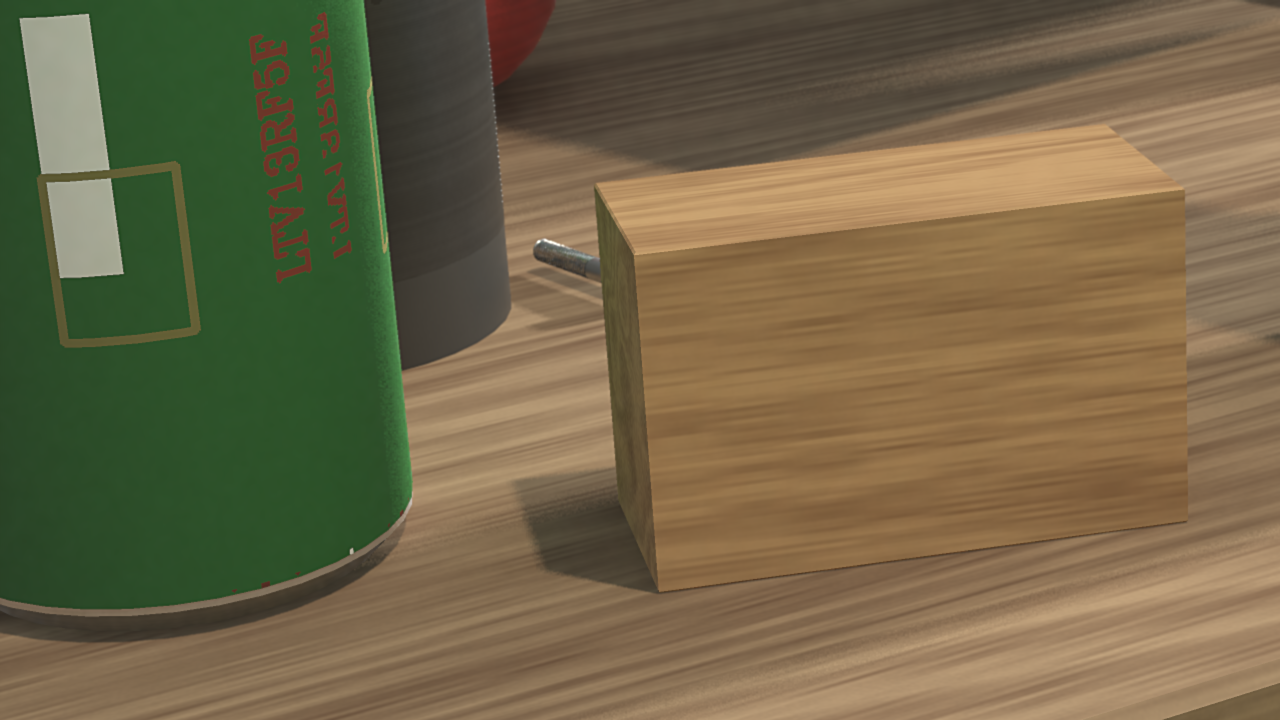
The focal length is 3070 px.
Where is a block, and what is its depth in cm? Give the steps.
Position in the image: (895, 353)
Endpoints: (610, 389), (1185, 323)
Size in pixels = √((1185 − 610)² + (389 − 323)²) = 579 px
Actual size ≈ 7.7 cm
Depth = focal length × actual size / size in pixels = 3070 × 7.7 / 579 = 40.8 cm
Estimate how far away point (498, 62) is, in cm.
61.7
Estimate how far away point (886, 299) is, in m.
0.392
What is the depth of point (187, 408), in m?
0.387
